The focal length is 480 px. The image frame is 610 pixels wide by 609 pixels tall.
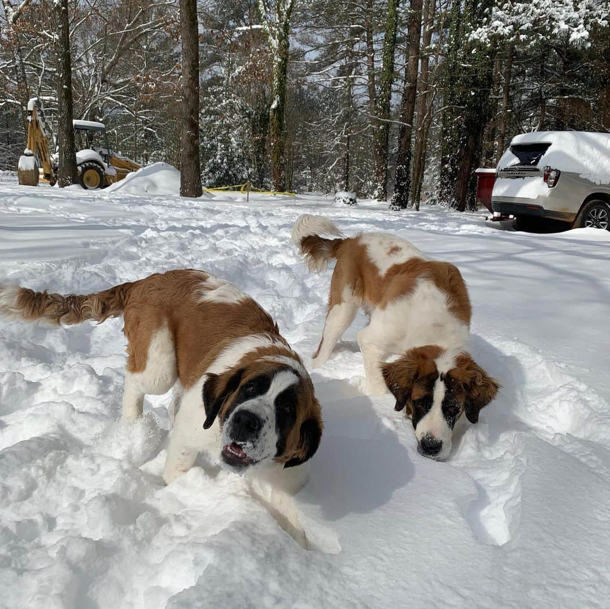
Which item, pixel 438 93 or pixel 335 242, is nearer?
pixel 335 242

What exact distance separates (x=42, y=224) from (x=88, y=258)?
223cm

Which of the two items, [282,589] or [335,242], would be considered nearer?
[282,589]

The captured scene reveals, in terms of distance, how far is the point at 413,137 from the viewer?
126 ft

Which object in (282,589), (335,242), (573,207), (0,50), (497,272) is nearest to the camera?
(282,589)

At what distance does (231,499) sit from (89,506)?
624 mm

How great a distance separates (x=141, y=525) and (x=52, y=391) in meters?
1.72

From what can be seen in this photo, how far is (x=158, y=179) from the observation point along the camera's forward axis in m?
18.9

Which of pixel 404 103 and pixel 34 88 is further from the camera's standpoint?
pixel 34 88

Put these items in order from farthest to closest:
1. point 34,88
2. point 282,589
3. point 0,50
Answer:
point 34,88
point 0,50
point 282,589

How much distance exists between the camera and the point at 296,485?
2.46 meters

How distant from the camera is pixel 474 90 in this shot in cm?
1966

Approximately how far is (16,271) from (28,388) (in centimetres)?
239

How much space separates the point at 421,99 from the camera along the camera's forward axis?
26.6 m

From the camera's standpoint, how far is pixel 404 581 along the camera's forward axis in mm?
1808

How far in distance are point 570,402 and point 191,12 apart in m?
16.1

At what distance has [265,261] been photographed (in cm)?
759

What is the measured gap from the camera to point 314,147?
1388 inches

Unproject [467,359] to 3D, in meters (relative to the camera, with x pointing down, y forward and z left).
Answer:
(0.37, 3.28, -1.11)

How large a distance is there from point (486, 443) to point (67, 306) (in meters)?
2.99

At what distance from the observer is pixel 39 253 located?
593 cm

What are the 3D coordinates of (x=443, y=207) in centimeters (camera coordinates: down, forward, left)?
(-440, 2180, -627)

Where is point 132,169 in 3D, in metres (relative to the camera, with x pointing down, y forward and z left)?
(-7.22, 25.78, 9.23)
